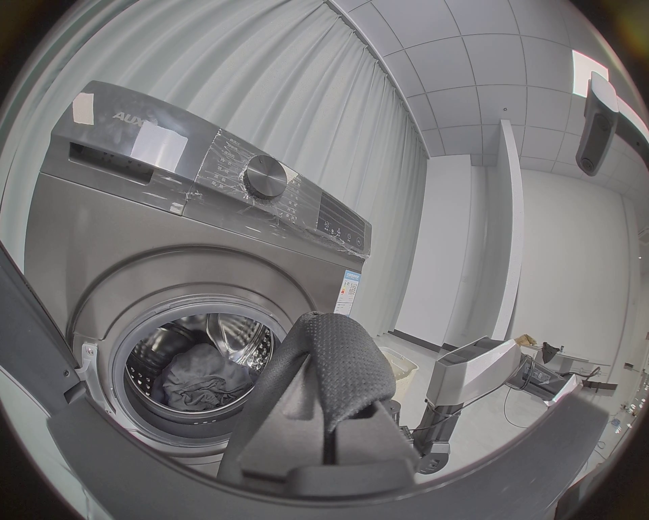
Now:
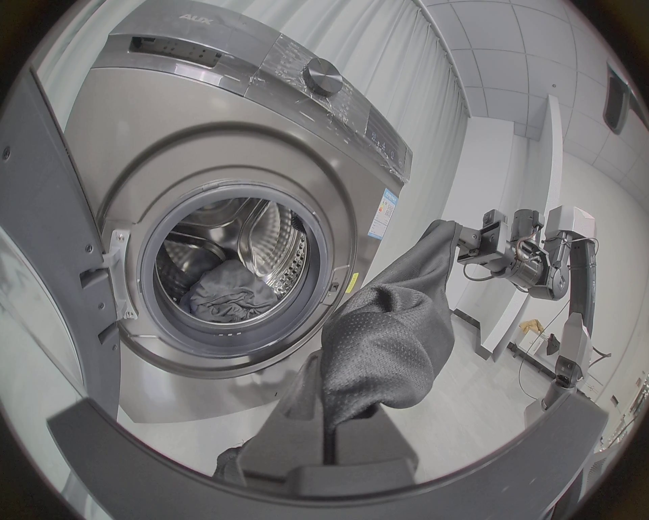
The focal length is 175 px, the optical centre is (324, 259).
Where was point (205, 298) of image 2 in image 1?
[177, 385]
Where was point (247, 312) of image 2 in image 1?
[221, 398]
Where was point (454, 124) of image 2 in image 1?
[414, 169]
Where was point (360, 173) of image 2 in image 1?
[316, 265]
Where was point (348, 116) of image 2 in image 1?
[296, 213]
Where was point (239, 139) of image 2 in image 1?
[185, 259]
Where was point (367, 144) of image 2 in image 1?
[319, 236]
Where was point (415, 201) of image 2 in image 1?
[386, 249]
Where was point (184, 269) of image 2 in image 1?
[154, 351]
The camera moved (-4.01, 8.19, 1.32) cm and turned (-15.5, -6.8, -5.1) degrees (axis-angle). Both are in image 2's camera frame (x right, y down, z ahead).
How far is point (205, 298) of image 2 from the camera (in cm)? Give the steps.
In image 1: (177, 385)
Lens distortion: too large to triangulate
Depth: about 37.4 cm
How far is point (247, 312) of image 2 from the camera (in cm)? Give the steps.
In image 1: (221, 398)
Lens distortion: too large to triangulate
Depth: about 42.2 cm
